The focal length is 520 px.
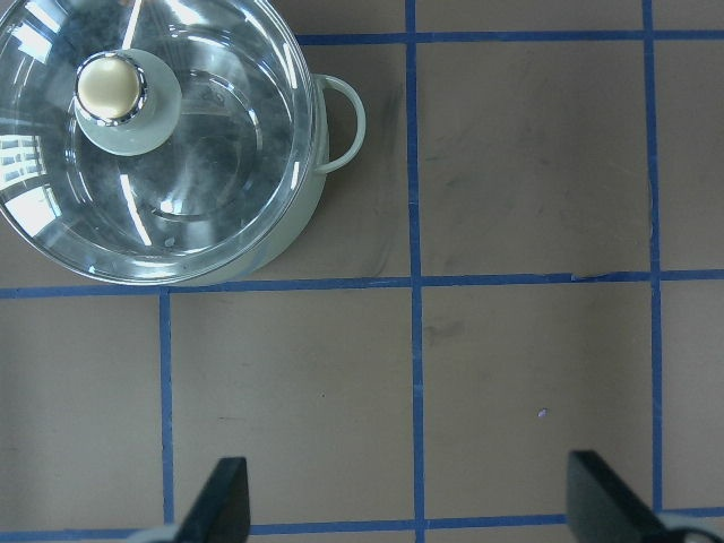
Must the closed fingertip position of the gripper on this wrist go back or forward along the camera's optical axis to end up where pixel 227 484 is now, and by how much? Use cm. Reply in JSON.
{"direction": "back", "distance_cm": 3.3}

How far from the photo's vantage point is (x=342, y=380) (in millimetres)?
506

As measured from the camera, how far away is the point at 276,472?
50.6cm

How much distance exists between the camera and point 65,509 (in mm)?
502

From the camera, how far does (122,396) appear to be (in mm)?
502

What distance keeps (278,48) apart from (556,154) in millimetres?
282

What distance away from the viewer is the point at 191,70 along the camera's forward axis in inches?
17.33

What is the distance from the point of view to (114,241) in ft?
1.35

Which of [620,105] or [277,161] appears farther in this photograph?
[620,105]

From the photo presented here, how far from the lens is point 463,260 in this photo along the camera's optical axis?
0.51 meters

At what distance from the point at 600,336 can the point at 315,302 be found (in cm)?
28.0

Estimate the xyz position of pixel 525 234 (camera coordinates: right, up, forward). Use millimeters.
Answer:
(152, 32, 508)

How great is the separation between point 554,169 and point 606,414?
245 mm

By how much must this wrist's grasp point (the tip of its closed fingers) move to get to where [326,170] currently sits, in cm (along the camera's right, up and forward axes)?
(-4.3, 13.4, 23.6)

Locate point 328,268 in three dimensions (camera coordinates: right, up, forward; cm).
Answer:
(-3.9, -0.1, 50.5)

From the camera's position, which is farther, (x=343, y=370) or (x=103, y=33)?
(x=343, y=370)

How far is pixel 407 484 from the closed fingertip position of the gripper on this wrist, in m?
0.38

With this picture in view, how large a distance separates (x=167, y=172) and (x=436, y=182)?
0.795ft

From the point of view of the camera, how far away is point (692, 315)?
51.1 cm

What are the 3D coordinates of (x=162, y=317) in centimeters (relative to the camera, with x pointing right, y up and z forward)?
(-19.8, -4.7, 50.2)

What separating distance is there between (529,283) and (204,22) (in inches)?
14.53

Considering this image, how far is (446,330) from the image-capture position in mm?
507

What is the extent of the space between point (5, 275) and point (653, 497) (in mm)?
666

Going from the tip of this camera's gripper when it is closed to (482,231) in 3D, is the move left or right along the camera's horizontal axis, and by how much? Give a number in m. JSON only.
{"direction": "right", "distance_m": 0.099}
